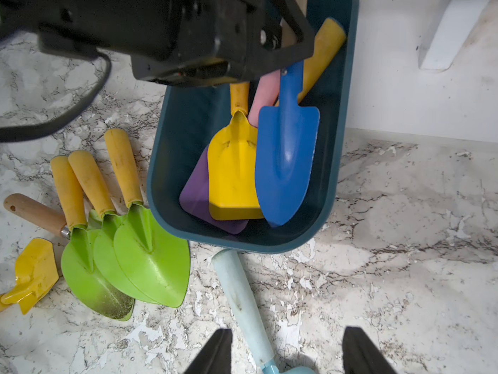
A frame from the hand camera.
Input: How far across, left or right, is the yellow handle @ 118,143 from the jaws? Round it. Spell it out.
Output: Eight inches left.
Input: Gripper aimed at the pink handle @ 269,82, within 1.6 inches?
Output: No.
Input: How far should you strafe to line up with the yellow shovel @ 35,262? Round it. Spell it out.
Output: Twelve inches left.
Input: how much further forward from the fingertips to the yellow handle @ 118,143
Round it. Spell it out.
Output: Nine inches.
